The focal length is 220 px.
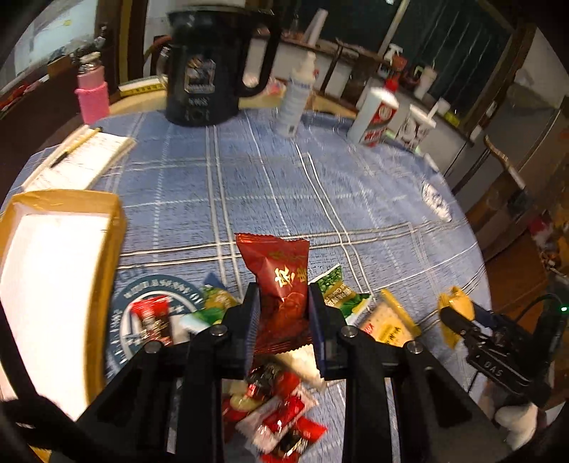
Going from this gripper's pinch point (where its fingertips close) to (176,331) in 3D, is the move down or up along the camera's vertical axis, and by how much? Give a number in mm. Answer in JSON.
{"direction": "down", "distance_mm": 53}

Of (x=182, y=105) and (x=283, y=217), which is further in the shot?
(x=182, y=105)

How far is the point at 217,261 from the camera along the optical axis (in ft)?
0.722

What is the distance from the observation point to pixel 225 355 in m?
0.069

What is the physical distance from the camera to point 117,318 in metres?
0.153

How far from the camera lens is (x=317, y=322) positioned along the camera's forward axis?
8.7 centimetres

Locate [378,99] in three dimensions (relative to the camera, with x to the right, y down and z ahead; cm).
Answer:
(20.3, -28.6, 36.7)

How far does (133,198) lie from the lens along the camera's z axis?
230 millimetres

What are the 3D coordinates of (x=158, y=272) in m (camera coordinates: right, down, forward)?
(-0.125, 0.038, 0.194)

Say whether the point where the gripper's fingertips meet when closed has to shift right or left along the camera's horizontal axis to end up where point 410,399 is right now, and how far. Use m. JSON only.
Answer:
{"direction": "right", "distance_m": 0.039}

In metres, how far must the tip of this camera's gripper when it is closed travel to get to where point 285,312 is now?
0.021

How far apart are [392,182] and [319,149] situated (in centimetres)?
17.4

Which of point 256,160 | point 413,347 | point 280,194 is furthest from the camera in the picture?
point 256,160

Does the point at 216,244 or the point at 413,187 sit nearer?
the point at 216,244

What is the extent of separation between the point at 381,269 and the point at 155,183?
32.7 centimetres

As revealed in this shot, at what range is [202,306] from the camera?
189 millimetres

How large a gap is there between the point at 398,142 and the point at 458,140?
1.252 metres

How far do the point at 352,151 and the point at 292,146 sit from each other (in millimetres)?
150

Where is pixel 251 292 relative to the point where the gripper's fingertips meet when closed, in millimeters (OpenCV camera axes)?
(-15, -6, -22)

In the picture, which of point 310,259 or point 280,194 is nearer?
point 310,259

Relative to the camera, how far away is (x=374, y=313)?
21.4 cm

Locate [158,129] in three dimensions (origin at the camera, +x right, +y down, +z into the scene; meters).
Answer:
(-0.229, -0.194, 0.321)

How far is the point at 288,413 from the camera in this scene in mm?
141

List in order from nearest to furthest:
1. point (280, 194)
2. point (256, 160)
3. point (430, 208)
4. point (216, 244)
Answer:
1. point (216, 244)
2. point (280, 194)
3. point (256, 160)
4. point (430, 208)

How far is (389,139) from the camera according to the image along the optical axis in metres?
0.494

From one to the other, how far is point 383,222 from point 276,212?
18.0cm

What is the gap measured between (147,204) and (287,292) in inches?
8.57
